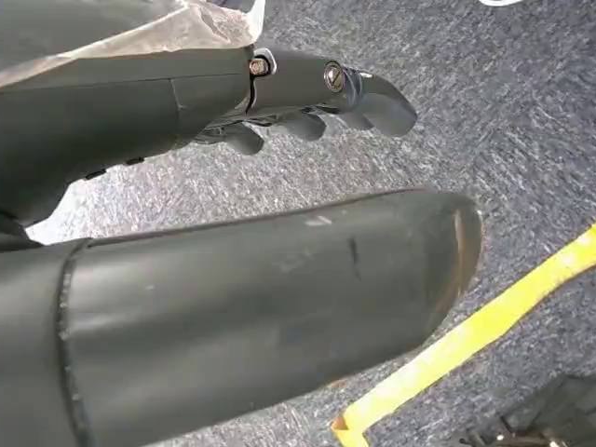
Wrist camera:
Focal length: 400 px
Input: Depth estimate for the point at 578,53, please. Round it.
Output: Estimated at 54 centimeters.
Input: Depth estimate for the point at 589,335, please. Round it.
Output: Estimated at 48 centimeters.
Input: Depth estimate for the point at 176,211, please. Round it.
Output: Estimated at 99 centimeters.
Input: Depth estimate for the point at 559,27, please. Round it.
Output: Estimated at 56 centimeters.
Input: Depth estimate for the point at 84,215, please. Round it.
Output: Estimated at 125 centimeters.
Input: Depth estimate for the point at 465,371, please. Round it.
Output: Estimated at 56 centimeters.
